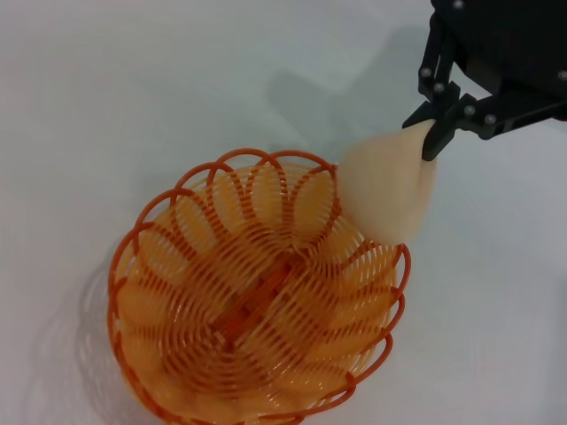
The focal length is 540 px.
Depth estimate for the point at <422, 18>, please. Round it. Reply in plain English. 57 centimeters from the camera.
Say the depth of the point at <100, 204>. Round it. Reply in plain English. About 32 centimeters from the camera.
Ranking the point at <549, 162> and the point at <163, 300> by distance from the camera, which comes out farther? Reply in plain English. It's the point at <549, 162>.
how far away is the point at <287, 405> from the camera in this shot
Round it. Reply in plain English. 25 centimeters.
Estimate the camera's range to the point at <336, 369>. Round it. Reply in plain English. It's roughly 26 centimeters from the lens.
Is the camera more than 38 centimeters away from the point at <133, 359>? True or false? False.
